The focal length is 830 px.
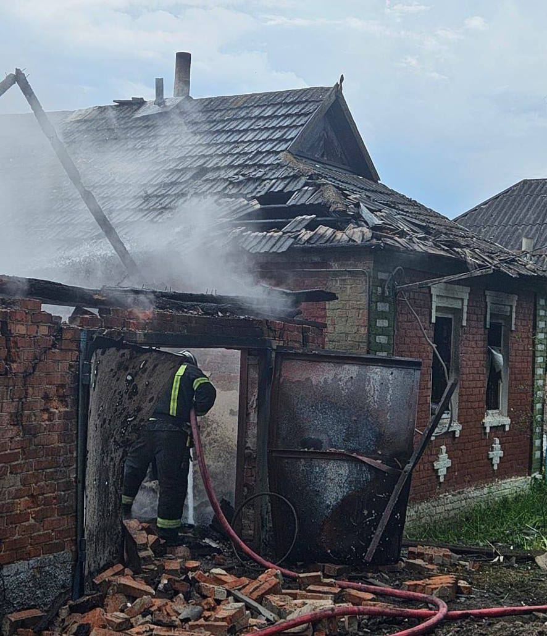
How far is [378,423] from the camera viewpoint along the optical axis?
731 cm

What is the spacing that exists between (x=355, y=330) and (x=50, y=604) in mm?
4709

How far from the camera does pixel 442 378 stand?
11.1 m

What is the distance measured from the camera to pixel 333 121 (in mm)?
13375

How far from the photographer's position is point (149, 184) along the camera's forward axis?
12281 millimetres

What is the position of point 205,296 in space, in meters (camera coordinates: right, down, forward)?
(-0.62, -0.20, 7.65)

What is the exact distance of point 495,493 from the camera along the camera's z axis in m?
12.3

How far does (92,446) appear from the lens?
6129 mm

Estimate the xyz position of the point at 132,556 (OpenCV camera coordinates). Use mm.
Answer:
(-1085, 1830, 6414)

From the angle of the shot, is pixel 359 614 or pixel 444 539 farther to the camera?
pixel 444 539

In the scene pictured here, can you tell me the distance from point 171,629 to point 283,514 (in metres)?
2.01

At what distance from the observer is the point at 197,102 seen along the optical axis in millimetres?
14859

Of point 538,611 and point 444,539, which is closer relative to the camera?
point 538,611

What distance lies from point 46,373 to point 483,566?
471 centimetres

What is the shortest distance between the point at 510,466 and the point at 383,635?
771 cm

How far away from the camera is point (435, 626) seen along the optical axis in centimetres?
579

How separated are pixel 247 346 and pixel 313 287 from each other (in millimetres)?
2269

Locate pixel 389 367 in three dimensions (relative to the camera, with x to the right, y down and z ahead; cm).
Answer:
(102, 43, 737)

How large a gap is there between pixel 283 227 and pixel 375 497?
394 cm

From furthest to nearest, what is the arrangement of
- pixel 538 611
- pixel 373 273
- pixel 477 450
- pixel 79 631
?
pixel 477 450
pixel 373 273
pixel 538 611
pixel 79 631

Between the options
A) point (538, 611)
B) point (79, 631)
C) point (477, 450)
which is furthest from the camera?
point (477, 450)

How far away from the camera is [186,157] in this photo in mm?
12758

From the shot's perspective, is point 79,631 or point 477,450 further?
point 477,450
